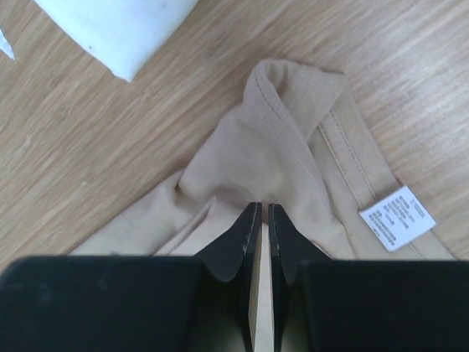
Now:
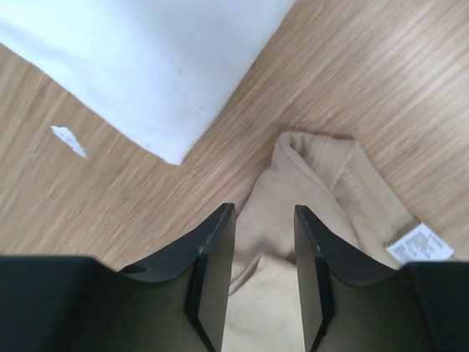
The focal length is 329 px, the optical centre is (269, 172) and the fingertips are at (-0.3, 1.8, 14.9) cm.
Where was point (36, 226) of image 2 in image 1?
out of view
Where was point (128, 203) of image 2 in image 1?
[65, 125]
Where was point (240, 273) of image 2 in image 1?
[189, 222]
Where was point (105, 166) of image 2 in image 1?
[38, 74]
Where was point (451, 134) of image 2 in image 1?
[456, 82]
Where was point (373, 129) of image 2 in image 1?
[368, 65]
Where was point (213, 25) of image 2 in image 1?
out of view
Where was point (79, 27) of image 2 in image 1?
out of view
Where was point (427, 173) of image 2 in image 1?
[421, 127]
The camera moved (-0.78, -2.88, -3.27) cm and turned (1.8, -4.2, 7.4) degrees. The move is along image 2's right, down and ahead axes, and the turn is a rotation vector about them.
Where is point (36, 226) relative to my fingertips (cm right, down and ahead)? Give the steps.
Same point in image 1: out of view, so can't triangulate
Depth by eye ≈ 25.6 cm
Right of the camera ≈ -18.4 cm
Down from the camera ≈ 4.3 cm
Offset = (right, down, depth) - fingertips = (-18.4, 4.3, 25.6) - (-0.3, 1.8, 14.9) = (-18.1, 2.5, 10.7) cm
If I closed now, would that point be between the fingertips? no
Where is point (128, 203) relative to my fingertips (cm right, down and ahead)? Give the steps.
Same point in image 1: (65, 125)
Lens distortion: small
Corrected for the turn = (65, 125) rotated by (-1.8, 4.2, -7.4) degrees = (94, 161)
Shift in y = 161 - 203 = -42 px
Pixels from centre = 161 - 172 = -11 px
Depth = (focal length * move down - pixels from centre * move ahead) / shift = (329 * (-2.88) - (-11) * (-3.27)) / (-42) = (-947.52 - 35.97) / (-42) = -983.49 / (-42) = 23.4 cm
Right of the camera = (x - centre x) * depth / focal length = (128 - 269) * 23.4 / 329 = -10.0 cm
Down from the camera = (y - centre y) * depth / focal length = (203 - 172) * 23.4 / 329 = 2.2 cm
Offset = (right, down, depth) - fingertips = (-10.0, 2.2, 23.4) - (-0.3, 1.8, 14.9) = (-9.7, 0.4, 8.5) cm
If I closed now, would that point be between the fingertips? no
